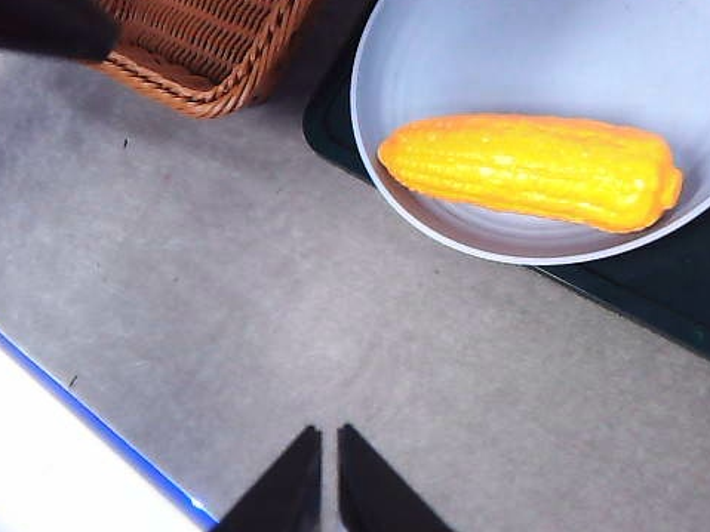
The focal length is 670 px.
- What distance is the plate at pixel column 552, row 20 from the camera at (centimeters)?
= 34.9
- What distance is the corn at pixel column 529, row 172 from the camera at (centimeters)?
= 29.1
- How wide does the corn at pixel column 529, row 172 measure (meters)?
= 0.045
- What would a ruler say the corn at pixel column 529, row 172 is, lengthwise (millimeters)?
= 132
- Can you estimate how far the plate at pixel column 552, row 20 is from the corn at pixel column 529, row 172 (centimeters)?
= 11.0
